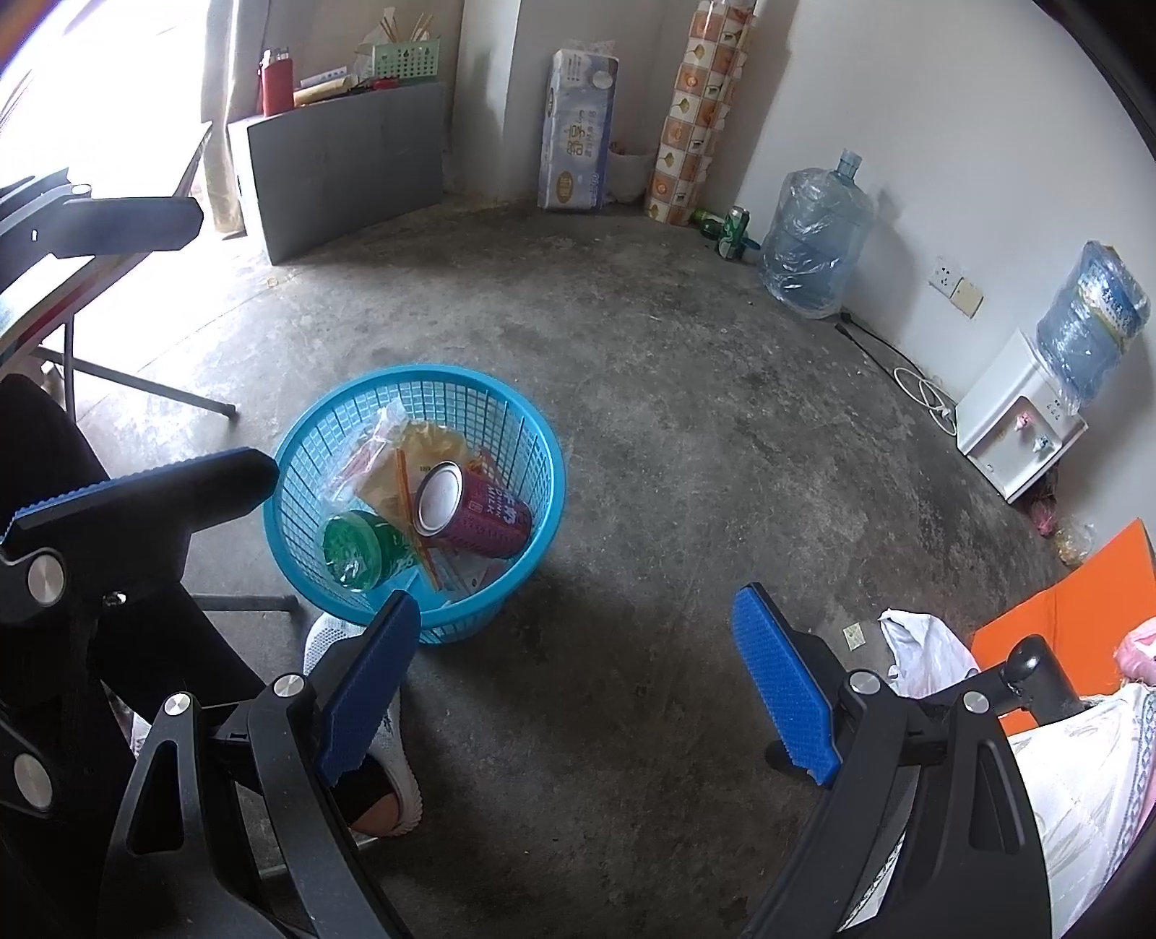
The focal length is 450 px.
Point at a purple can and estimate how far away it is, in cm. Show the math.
Pixel: (463, 510)
Edges: (463, 547), (484, 476)
Span in the image = √((484 - 463)² + (547 - 476)²) = 74 px
True span ≈ 5.7 cm
Distance = focal length × true span / span in the image = 450 × 5.7 / 74 = 34.7 cm
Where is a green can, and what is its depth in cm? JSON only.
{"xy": [736, 223], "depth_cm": 100.4}
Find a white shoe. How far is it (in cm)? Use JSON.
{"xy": [407, 823], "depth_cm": 30.0}
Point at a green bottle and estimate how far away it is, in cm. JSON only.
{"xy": [363, 549], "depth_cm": 31.2}
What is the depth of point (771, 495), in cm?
62.8
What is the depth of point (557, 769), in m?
0.380
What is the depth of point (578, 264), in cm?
93.0
